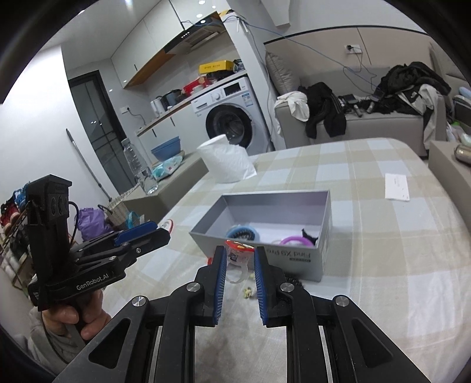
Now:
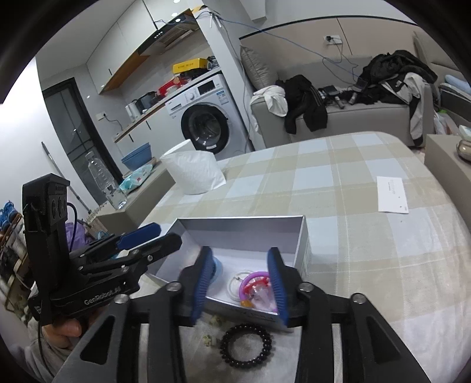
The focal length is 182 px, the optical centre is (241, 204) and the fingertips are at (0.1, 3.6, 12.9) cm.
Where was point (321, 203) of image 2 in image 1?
[340, 190]
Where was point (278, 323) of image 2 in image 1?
[314, 265]
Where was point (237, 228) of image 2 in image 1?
[275, 202]
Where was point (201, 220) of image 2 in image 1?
[244, 195]
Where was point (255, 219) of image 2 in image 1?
[292, 193]
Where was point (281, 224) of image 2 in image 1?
[310, 199]
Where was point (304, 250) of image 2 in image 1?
[328, 220]
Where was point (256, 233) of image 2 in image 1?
[290, 207]
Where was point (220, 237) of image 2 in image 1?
[257, 213]
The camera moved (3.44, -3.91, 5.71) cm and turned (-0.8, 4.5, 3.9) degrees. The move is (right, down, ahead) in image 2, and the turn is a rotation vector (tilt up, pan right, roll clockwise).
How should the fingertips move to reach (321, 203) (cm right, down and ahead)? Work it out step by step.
Same point in image 1: (340, 190)
Lens distortion: too large to triangulate
Depth ≈ 25.7 cm
Right of the camera ≈ 12.3 cm
Down from the camera ≈ -0.3 cm
Offset = (right, down, depth) − fingertips = (12.3, -0.3, 25.7) − (0.1, 3.6, 12.9) = (12.2, -3.9, 12.8) cm
Would closing now pinch that exact spot? no
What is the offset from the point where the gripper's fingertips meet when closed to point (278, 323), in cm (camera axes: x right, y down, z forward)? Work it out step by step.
Same point in image 1: (314, 265)
Lens distortion: too large to triangulate
Depth ≈ 12.6 cm
Right of the camera ≈ 3.2 cm
Down from the camera ≈ 9.9 cm
Offset = (right, down, depth) − fingertips = (3.2, 9.9, 12.6) − (0.1, 3.6, 12.9) = (3.1, 6.3, -0.3) cm
Would closing now pinch that exact spot? no
